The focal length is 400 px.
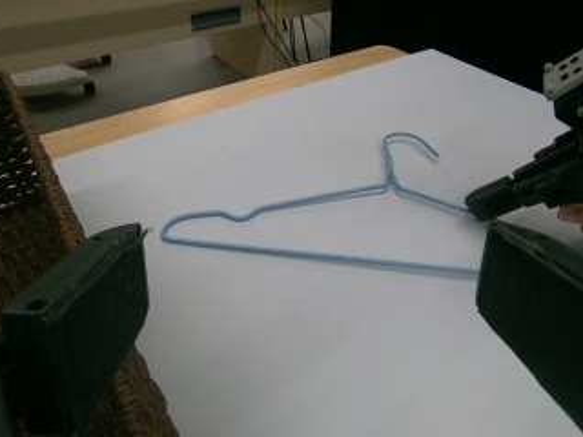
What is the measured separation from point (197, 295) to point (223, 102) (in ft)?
1.107

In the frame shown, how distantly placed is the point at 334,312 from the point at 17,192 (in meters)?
0.287

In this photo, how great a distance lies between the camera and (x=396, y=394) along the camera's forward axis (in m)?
0.246

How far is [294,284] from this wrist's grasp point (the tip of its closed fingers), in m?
0.194

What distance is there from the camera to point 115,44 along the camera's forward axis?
4.315 feet

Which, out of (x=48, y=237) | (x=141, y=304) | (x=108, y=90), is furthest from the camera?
(x=108, y=90)

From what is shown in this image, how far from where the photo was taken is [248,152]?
0.429 m

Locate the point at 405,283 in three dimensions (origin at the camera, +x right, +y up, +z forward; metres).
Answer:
(0.088, -0.050, 0.310)

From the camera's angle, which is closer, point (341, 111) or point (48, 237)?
point (48, 237)

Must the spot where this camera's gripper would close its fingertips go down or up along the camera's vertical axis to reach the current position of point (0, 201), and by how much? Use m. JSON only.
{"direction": "up", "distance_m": 0.022}

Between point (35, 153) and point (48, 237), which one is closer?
point (35, 153)

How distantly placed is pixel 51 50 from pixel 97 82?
1.980 feet

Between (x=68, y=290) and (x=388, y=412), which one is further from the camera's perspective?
(x=388, y=412)

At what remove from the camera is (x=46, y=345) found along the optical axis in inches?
2.29

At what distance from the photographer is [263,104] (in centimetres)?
50.7

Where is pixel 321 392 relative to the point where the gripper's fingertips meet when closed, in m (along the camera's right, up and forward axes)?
(0.014, -0.100, 0.130)

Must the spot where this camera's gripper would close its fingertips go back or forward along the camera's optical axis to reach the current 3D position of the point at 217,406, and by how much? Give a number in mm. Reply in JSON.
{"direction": "forward", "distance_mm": 119}

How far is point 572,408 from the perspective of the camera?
0.238 ft

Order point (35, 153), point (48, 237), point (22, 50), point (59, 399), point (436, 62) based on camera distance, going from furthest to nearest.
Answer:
point (22, 50) > point (436, 62) > point (48, 237) > point (35, 153) > point (59, 399)

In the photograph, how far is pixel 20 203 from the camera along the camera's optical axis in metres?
0.336

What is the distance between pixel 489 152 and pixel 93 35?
129.7cm

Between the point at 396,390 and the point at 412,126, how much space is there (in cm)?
33.2

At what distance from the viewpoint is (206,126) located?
0.462 meters

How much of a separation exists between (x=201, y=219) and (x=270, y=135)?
153 millimetres

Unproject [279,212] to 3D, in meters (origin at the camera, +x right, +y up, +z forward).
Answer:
(-0.011, 0.006, 0.361)

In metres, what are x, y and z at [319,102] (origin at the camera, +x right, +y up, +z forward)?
(0.036, 0.151, 0.517)

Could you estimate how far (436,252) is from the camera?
336mm
